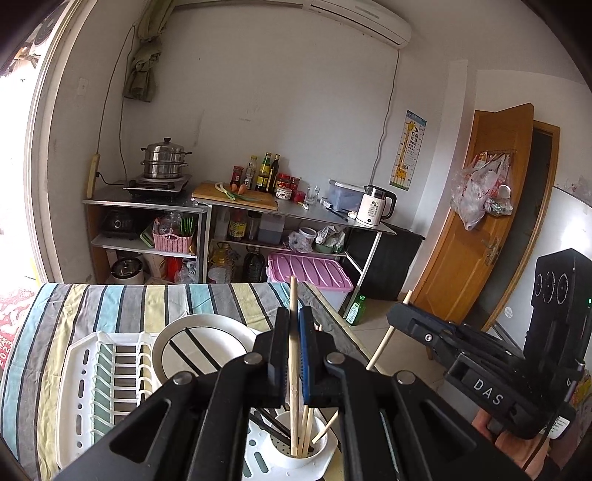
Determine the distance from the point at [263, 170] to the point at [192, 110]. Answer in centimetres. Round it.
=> 64 cm
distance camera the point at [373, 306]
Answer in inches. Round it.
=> 73 in
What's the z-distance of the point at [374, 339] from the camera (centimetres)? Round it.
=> 148 cm
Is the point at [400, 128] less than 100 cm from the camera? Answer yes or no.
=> No
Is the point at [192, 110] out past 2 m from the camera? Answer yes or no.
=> No
